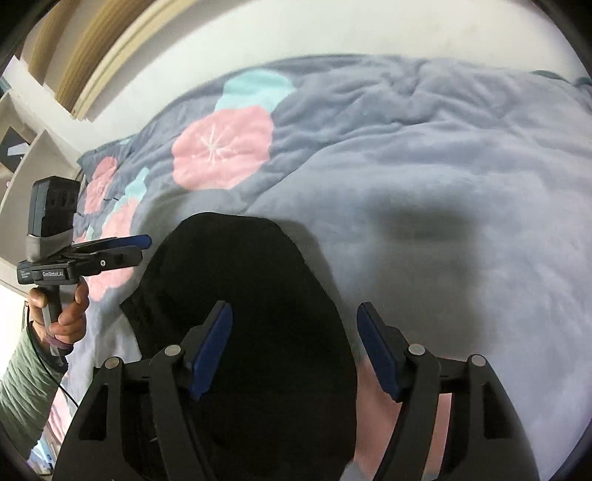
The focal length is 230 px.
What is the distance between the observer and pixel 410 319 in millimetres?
158

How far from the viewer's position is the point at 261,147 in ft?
1.008

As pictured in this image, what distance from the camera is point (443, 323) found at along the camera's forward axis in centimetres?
14.6

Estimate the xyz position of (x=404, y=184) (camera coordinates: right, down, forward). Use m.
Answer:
(0.111, -0.063, 0.204)

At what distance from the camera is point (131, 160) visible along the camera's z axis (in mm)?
486

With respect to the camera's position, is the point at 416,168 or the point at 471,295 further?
the point at 416,168

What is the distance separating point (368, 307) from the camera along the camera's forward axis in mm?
108

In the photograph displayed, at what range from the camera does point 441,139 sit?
198 mm

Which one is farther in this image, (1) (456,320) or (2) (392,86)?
(2) (392,86)

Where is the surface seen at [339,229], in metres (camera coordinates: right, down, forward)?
(0.043, -0.017, 0.216)

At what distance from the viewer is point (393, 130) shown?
229mm

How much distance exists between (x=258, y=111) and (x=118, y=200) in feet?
1.473

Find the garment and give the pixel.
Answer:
(252, 315)

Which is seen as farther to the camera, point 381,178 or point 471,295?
point 381,178

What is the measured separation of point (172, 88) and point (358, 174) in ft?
1.708

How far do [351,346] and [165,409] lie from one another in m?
0.154

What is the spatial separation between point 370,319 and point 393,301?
8.5cm

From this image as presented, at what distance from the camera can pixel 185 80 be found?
384 millimetres
